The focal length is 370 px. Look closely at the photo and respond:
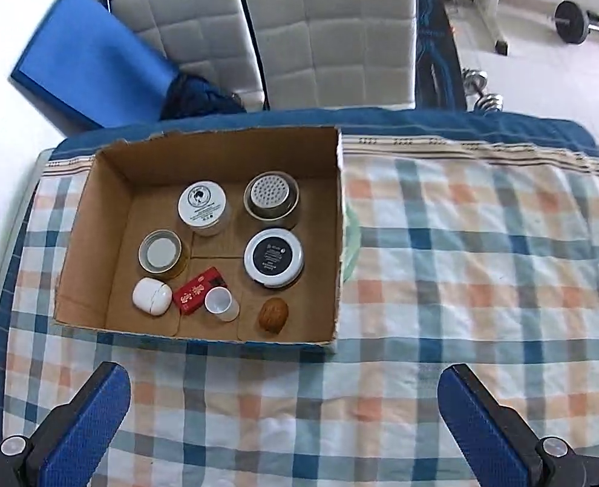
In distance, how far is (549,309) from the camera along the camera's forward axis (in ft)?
1.366

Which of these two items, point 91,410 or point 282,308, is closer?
point 91,410

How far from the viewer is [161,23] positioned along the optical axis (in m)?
0.850

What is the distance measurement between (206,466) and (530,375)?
425mm

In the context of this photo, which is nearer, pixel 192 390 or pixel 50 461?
pixel 50 461

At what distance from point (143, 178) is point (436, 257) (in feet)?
1.455

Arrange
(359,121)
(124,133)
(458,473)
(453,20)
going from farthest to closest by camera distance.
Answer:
(453,20) → (124,133) → (359,121) → (458,473)

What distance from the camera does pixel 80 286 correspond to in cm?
43.0

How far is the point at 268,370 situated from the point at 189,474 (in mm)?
175

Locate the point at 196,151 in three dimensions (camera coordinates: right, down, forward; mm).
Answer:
(-138, -125, 483)

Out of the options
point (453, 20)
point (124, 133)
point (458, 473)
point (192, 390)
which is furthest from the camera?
point (453, 20)

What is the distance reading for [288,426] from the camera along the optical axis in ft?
1.321

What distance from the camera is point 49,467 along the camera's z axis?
0.186ft

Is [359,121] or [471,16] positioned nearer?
[359,121]

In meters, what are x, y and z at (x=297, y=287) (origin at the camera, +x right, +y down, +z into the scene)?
(-0.003, 0.055, 0.469)

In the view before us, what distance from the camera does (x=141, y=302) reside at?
1.508ft

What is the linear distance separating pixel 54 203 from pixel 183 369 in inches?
15.77

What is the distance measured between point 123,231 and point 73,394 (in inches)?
10.25

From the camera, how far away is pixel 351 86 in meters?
0.923

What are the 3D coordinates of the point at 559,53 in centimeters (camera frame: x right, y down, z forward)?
(152.6, -112.0, 157.4)

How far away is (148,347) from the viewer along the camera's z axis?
1.503 ft

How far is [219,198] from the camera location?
49.0 cm

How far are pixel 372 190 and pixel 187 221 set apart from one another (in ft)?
0.841
